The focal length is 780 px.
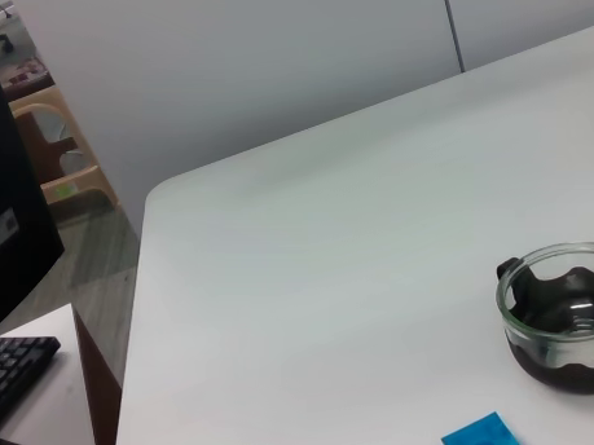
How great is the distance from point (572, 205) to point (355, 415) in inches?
8.39

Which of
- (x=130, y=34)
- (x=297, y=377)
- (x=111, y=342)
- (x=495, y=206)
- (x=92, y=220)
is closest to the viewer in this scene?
(x=297, y=377)

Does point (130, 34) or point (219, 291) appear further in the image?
point (130, 34)

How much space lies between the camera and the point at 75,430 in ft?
2.753

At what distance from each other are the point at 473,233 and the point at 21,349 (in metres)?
0.619

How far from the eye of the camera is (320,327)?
1.695ft

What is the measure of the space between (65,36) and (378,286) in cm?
43.6

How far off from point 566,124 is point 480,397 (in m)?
0.280

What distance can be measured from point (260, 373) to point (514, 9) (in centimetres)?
47.2

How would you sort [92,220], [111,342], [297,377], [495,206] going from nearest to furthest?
1. [297,377]
2. [495,206]
3. [111,342]
4. [92,220]

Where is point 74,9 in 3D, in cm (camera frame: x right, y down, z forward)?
(-21.4, -20.5, 75.9)

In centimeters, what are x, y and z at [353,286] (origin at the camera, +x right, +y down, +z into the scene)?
(3.9, 4.4, 54.0)

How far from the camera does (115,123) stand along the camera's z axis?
826mm

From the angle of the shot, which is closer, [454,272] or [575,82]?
[454,272]

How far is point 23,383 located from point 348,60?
0.516 meters

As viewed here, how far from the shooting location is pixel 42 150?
2643 mm

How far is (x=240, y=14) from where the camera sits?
0.764 meters

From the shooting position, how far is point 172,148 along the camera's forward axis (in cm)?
84.3

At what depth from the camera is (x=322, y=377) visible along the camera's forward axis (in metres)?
0.479

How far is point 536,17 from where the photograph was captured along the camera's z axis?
77.6cm

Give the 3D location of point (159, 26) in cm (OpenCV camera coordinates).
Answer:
(-13.4, -19.3, 76.9)

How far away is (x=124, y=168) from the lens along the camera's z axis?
33.70 inches

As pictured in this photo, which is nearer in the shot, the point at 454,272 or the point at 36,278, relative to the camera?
the point at 454,272
